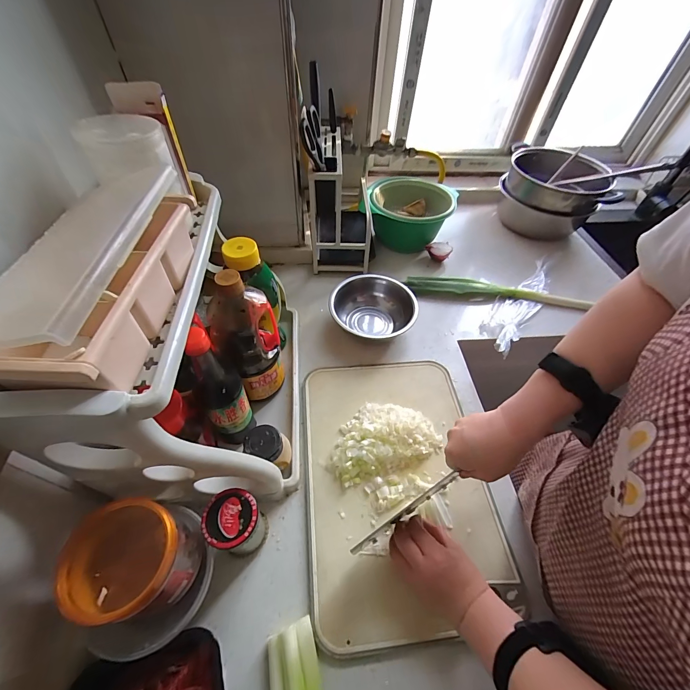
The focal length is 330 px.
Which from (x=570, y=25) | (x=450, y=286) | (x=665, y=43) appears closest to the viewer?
(x=450, y=286)

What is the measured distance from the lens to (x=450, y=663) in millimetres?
396

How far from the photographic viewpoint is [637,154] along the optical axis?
1163 millimetres

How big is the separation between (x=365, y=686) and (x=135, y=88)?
2.417 ft

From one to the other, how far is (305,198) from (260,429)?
80.6 centimetres

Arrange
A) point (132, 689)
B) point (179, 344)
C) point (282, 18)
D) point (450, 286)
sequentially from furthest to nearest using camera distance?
point (450, 286) > point (282, 18) > point (132, 689) > point (179, 344)

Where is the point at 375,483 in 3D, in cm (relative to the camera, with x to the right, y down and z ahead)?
(4.9, 21.9, 51.6)

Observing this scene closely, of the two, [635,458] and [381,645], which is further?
[381,645]

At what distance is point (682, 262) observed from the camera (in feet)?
0.94

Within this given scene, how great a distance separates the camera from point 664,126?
110.3 centimetres

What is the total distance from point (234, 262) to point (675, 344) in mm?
491

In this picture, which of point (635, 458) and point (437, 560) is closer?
point (635, 458)

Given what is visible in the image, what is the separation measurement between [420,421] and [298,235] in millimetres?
531

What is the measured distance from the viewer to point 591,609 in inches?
11.92

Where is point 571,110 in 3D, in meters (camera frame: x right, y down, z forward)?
(0.863, -0.890, 1.245)

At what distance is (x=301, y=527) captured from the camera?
0.49 meters

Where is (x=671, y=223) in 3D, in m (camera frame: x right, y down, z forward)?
(0.312, -0.117, 0.313)

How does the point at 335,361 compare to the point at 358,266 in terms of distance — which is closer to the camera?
the point at 335,361

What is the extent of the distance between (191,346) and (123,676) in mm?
373

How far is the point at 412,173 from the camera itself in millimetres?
1126

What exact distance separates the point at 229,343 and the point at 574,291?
0.95 m

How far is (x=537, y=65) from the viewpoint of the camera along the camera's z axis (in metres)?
0.98

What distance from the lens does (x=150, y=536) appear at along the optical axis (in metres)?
0.36
